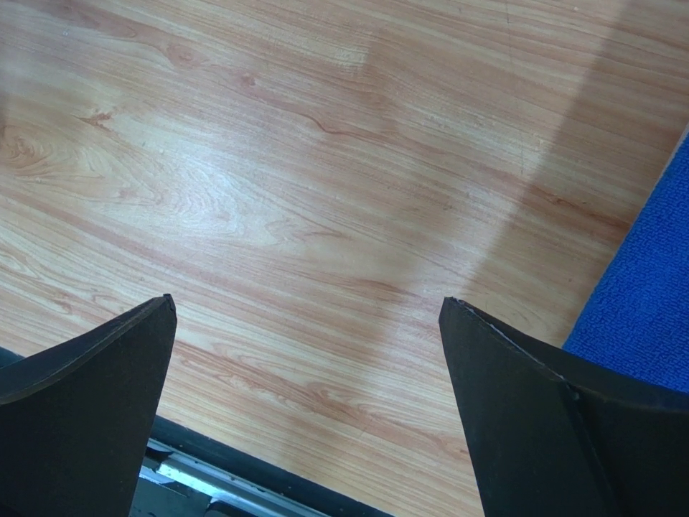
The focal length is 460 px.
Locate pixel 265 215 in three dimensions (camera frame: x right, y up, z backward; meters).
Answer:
(-0.054, 0.030, -0.312)

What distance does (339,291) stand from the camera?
31.9cm

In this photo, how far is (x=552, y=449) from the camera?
8.5cm

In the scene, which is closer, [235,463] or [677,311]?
[677,311]

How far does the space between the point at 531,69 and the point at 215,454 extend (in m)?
0.36

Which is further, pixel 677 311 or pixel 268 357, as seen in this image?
pixel 268 357

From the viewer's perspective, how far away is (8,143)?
0.32m

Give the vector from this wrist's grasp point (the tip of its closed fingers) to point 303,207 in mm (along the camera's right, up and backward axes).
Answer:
(-15, 51, -159)

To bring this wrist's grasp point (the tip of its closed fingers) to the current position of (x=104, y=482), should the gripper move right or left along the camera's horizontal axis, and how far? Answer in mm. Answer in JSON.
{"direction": "left", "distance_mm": 40}

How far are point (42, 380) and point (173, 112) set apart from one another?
0.26 metres

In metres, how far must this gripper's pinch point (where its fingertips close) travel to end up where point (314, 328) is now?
0.18

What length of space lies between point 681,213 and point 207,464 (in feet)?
1.19

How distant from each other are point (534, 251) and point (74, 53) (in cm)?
33.3

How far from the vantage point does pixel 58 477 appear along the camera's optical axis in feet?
0.26

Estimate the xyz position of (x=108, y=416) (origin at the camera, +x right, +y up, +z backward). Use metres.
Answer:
(-0.053, -0.035, -0.099)

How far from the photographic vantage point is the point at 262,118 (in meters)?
0.30

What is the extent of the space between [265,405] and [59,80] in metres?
0.28

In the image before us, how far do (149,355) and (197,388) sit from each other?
9.52 inches

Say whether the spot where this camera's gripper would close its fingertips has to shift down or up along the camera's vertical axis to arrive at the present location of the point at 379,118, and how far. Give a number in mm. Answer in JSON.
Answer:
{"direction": "up", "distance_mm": 104}

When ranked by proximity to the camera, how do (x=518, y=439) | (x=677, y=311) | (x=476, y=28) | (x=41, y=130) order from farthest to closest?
1. (x=41, y=130)
2. (x=476, y=28)
3. (x=677, y=311)
4. (x=518, y=439)

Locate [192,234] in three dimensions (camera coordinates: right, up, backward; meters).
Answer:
(-0.108, 0.017, -0.320)

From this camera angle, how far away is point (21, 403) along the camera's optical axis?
2.70 inches

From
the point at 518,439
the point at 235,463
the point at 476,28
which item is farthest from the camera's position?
the point at 235,463

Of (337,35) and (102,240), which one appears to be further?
(102,240)

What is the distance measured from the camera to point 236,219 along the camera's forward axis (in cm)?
31.5

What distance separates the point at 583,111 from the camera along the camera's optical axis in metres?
0.28

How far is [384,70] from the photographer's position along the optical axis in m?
0.28
